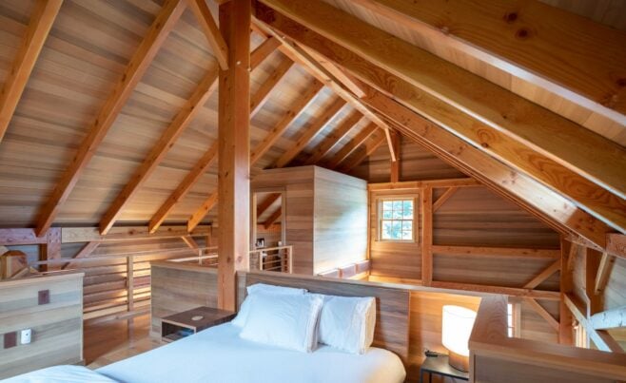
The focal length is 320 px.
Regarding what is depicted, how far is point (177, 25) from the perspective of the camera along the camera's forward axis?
3.23 metres

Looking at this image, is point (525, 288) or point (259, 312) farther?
point (525, 288)

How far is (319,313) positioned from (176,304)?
1837 mm

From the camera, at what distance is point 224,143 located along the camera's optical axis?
2973 millimetres

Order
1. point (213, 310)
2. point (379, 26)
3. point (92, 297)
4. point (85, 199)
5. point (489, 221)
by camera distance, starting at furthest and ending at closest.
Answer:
1. point (489, 221)
2. point (92, 297)
3. point (85, 199)
4. point (213, 310)
5. point (379, 26)

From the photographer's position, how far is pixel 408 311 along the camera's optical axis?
7.27ft

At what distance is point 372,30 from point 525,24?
39.5 inches

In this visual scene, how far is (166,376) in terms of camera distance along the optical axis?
175cm

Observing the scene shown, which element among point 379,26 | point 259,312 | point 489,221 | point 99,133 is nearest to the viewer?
point 379,26

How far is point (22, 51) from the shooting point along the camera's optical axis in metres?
2.62

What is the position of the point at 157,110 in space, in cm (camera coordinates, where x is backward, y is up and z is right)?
(-387, 97, -186)

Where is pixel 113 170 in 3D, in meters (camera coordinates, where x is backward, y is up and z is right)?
(-4.25, 0.27, -2.62)

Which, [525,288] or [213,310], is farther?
[525,288]

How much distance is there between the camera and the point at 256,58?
361cm

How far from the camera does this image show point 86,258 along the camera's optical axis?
15.3ft

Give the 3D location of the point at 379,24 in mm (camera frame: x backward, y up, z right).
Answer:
(-1678, 868, 343)

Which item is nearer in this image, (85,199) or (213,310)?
(213,310)

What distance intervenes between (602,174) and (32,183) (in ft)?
16.5

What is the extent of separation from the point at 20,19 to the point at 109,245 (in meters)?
3.86

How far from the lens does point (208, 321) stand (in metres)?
2.58

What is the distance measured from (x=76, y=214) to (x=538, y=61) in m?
5.38

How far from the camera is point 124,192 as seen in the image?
4613 millimetres

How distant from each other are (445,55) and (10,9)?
10.5ft
